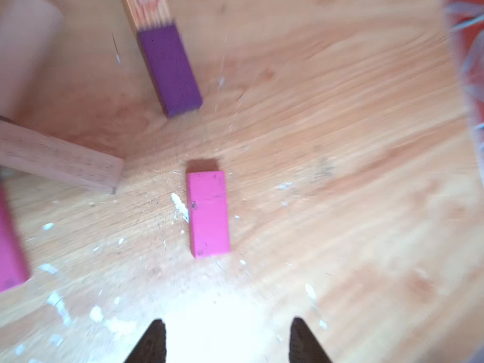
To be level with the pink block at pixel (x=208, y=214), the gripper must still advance 11.6 cm.
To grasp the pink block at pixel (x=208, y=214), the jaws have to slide left.
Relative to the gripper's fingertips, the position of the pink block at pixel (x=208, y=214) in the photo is higher.
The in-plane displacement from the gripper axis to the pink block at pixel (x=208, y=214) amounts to 1.5 cm left and 3.0 cm down.
